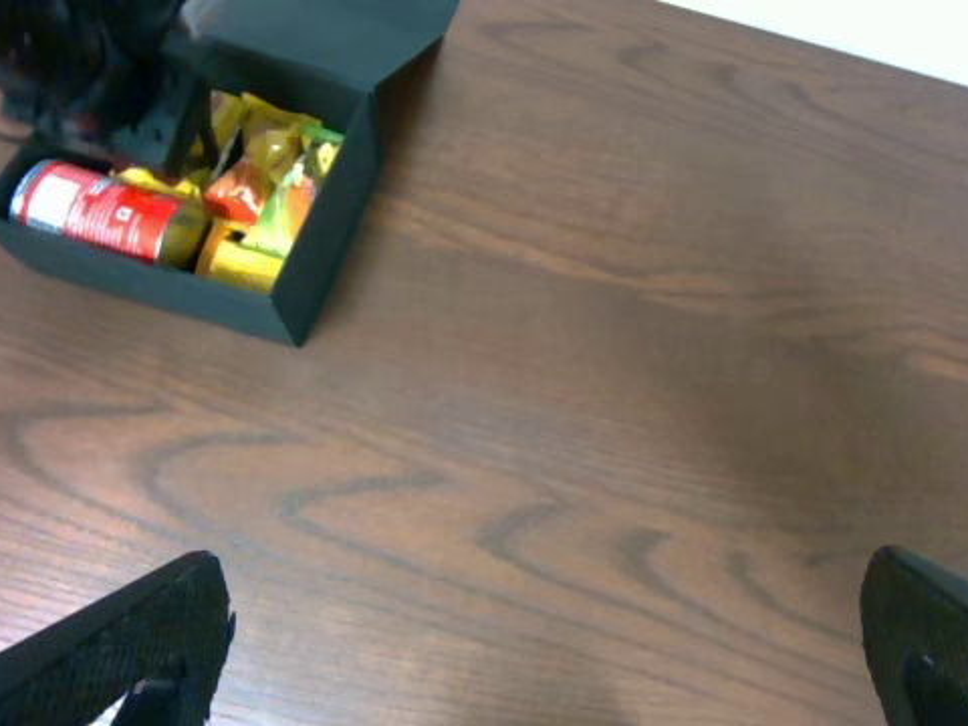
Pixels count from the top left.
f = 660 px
<question>I'd like the distance from the camera to the box.
a. 120.5 cm
b. 41.6 cm
c. 59.3 cm
d. 84.6 cm</question>
<answer>c</answer>
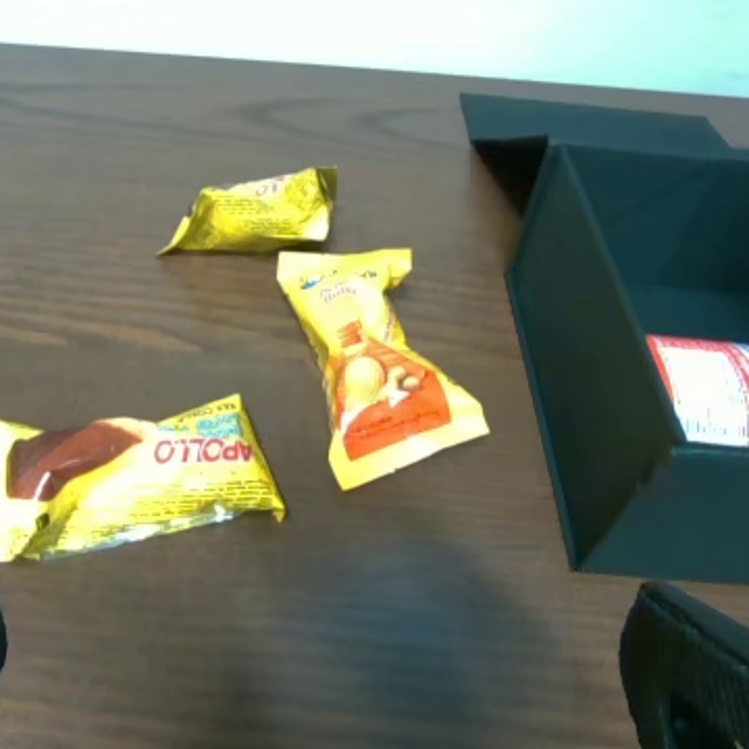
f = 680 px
<question>I'd like the distance from the camera to the yellow snack packet near 269,215.
a. 57.5 cm
b. 35.9 cm</question>
<answer>b</answer>
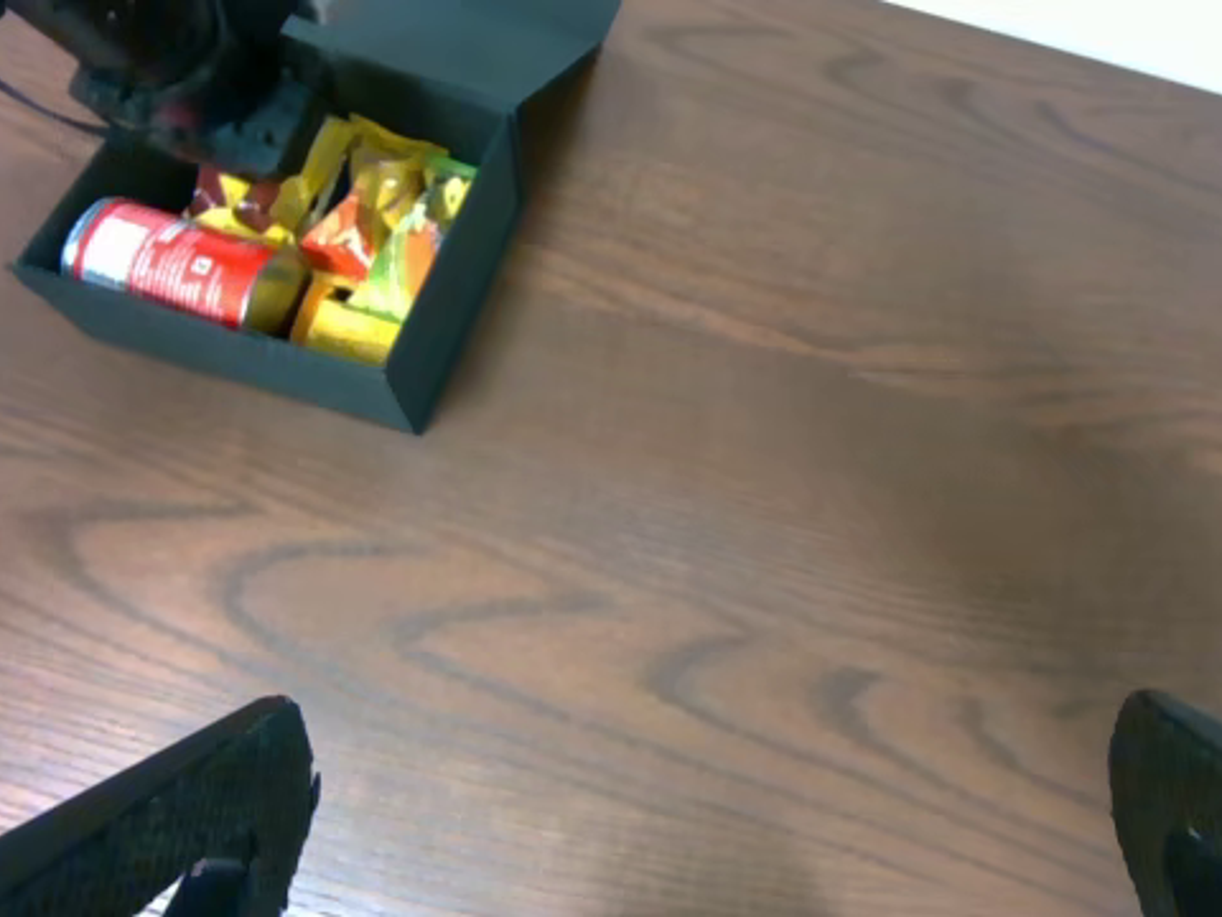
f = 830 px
<question>I'd like the distance from the camera to the box.
a. 35.6 cm
b. 59.7 cm
c. 167.5 cm
d. 100.0 cm</question>
<answer>b</answer>
